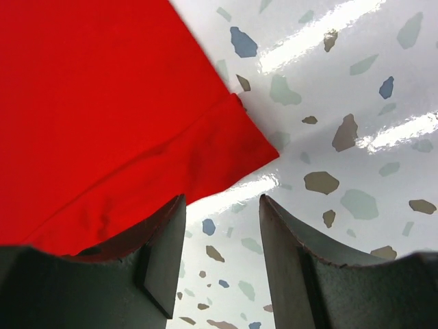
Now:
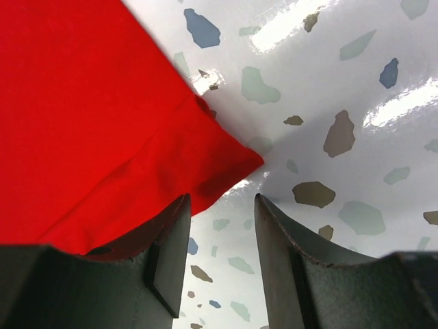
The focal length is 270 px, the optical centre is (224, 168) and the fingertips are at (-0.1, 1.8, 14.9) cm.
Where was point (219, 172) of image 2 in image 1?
[243, 159]
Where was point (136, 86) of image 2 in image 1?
[181, 84]
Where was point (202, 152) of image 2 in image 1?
[231, 142]
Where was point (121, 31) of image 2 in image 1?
[175, 39]
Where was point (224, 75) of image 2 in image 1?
[257, 80]
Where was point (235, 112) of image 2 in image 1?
[263, 110]
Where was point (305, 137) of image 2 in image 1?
[318, 134]
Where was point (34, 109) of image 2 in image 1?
[84, 97]
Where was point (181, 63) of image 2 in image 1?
[222, 68]
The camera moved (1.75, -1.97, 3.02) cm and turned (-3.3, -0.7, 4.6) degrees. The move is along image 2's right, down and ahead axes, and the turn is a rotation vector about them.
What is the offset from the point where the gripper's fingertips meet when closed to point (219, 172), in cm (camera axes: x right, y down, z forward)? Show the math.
In image 1: (243, 159)
Lens distortion: small
Without the rotation = (243, 159) rotated by (3.3, 0.7, -4.6) degrees = (245, 142)
Parallax in y = 142 - 172 = -30 px
Pixels from centre = 142 - 168 = -26 px
Depth = (focal length * move down - pixels from centre * move ahead) / parallax = (270 * (-1.97) - (-26) * 3.02) / (-30) = (-531.9 - (-78.52)) / (-30) = -453.38 / (-30) = 15.1 cm
Right of the camera = (x - centre x) * depth / focal length = (219 - 224) * 15.1 / 270 = -0.3 cm
Down from the camera = (y - centre y) * depth / focal length = (172 - 168) * 15.1 / 270 = 0.2 cm
From the fingertips = (right, down, depth) - fingertips = (-0.3, 0.2, 15.1) - (-0.1, 1.8, 14.9) = (-0.2, -1.6, 0.2) cm
Between the fingers? maybe
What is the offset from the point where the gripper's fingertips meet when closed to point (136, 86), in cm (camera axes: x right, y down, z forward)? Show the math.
In image 1: (181, 84)
Lens distortion: small
Without the rotation = (181, 84) rotated by (3.3, 0.7, -4.6) degrees = (176, 71)
Parallax in x = 176 - 136 = 40 px
Pixels from centre = 176 - 224 = -48 px
Depth = (focal length * move right - pixels from centre * move ahead) / parallax = (270 * 1.75 - (-48) * 3.02) / 40 = (472.5 - (-144.96)) / 40 = 617.46 / 40 = 15.4 cm
Right of the camera = (x - centre x) * depth / focal length = (136 - 224) * 15.4 / 270 = -5.0 cm
Down from the camera = (y - centre y) * depth / focal length = (86 - 168) * 15.4 / 270 = -4.7 cm
From the fingertips = (right, down, depth) - fingertips = (-5.0, -4.7, 15.4) - (-0.1, 1.8, 14.9) = (-4.9, -6.5, 0.5) cm
Between the fingers? no
